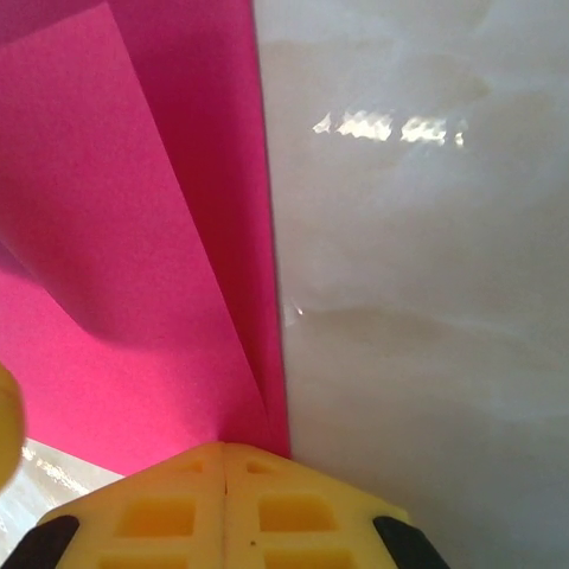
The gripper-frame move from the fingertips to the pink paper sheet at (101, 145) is 2.2 cm to the left, 6.0 cm up and 1.4 cm forward.
